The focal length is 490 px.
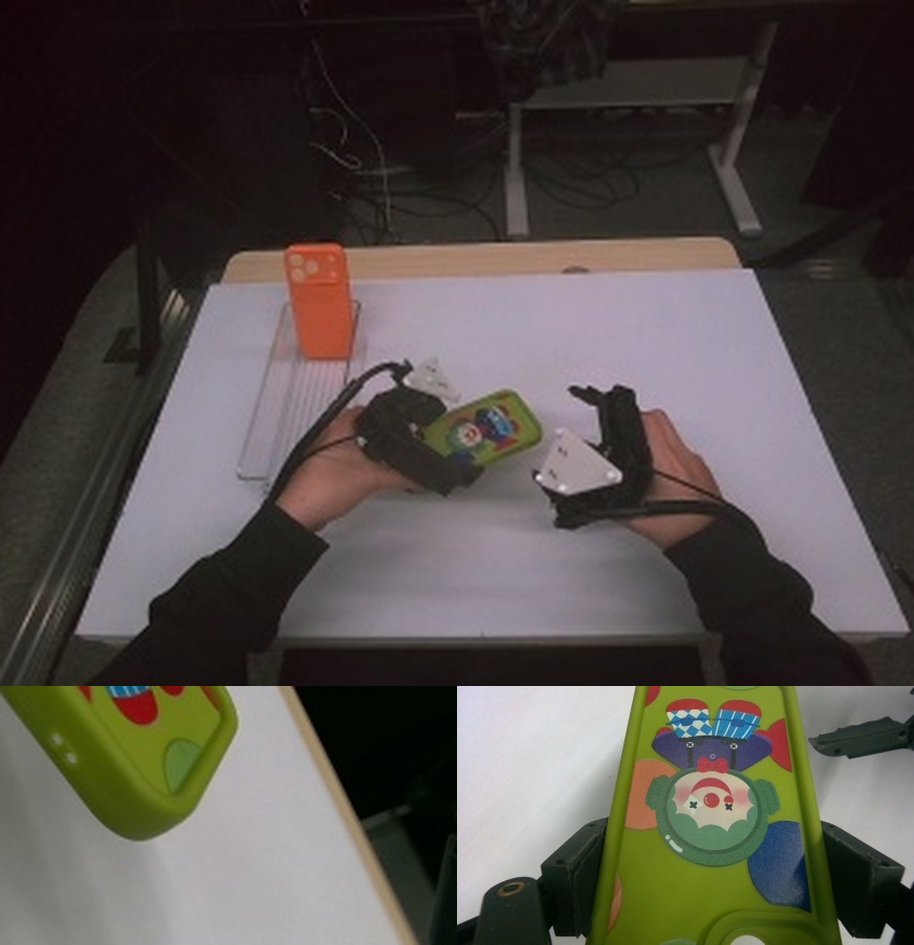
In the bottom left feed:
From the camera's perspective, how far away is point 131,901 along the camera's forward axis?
19.9 cm

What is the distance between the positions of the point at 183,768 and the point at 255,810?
202 millimetres

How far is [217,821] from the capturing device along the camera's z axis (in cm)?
27.3

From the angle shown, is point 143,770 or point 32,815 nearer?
point 143,770

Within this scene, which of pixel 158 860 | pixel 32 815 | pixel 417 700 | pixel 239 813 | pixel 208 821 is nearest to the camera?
pixel 32 815

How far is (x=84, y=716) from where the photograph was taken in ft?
0.289

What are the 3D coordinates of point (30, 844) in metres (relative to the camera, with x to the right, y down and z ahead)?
(-0.072, 0.011, 0.169)

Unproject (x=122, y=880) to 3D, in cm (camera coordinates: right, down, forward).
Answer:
(-4.4, 2.7, 19.9)

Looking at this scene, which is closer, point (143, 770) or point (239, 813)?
point (143, 770)

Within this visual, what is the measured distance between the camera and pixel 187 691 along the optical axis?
132mm

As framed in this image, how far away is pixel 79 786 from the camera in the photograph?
0.093 meters

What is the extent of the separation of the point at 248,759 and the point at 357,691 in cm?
129.9

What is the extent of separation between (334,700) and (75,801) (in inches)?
57.48

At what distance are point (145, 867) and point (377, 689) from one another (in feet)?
4.621

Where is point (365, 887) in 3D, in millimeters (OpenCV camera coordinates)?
(105, 57, 408)

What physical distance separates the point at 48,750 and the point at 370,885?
1.195 ft

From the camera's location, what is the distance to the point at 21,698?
0.086 meters

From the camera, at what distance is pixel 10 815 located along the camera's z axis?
0.546 feet

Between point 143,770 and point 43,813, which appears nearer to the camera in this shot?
point 143,770

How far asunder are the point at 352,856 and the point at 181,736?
0.316m

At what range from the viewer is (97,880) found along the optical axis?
18.8 centimetres

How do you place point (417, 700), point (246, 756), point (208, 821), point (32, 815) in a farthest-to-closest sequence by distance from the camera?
point (417, 700)
point (246, 756)
point (208, 821)
point (32, 815)

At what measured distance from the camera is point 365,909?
0.390 m
